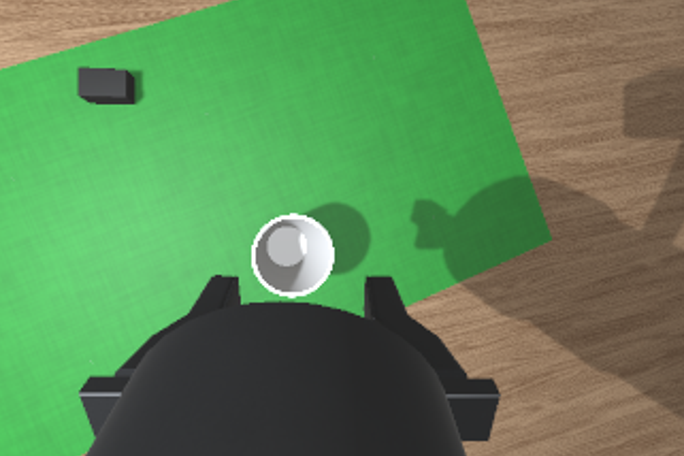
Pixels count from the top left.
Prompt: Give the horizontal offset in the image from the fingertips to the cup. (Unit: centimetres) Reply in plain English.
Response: Should be 2.7 centimeters to the left.

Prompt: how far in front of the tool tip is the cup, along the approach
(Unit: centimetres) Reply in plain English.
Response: 23.5 centimeters or so.

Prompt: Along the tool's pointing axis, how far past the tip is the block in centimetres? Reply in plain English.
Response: Around 25.7 centimeters to go.

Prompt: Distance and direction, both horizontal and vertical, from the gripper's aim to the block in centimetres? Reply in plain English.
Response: Correction is 20.1 centimeters to the left and 4.8 centimeters up.

